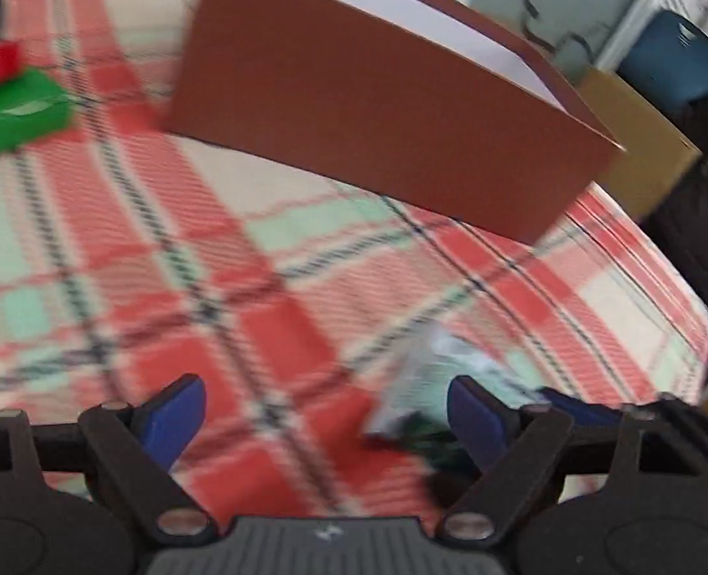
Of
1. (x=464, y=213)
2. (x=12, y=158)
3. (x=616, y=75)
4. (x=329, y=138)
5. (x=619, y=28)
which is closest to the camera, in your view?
(x=12, y=158)

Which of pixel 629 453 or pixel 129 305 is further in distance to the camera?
pixel 129 305

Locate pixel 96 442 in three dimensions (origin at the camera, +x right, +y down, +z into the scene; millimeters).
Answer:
(-44, 27, 73)

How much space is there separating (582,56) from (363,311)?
138.9cm

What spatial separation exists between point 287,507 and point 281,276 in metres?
0.105

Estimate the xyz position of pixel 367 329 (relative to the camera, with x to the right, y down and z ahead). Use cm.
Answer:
(0.6, 1.9, 21.8)

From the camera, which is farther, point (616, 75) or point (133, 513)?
point (616, 75)

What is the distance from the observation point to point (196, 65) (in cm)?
22.2

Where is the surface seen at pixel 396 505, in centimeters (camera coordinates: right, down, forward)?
(1.6, 8.1, 16.7)

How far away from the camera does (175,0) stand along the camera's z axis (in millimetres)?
364

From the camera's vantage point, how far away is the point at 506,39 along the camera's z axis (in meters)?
0.402

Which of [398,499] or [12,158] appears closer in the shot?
[398,499]

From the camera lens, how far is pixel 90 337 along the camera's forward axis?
0.520 feet

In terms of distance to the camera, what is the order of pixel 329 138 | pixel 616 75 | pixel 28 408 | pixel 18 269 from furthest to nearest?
pixel 616 75 → pixel 329 138 → pixel 18 269 → pixel 28 408

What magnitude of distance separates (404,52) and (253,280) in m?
0.137

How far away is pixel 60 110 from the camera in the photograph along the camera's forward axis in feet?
0.681

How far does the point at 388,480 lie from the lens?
0.172m

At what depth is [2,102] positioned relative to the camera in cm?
18.6

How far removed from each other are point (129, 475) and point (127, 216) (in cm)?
16.5

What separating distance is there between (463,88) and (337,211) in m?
0.098

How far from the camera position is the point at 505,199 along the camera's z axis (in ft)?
1.041

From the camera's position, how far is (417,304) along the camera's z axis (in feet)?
0.792

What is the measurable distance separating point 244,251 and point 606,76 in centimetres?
129.9
